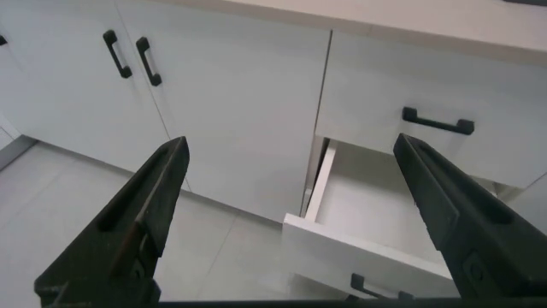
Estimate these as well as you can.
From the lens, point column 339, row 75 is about 42 centimeters away.
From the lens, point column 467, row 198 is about 9 centimeters away.
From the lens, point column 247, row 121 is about 56 centimeters away.
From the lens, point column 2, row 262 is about 86 centimeters away.
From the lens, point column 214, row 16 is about 41 centimeters away.
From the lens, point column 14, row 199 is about 98 centimeters away.
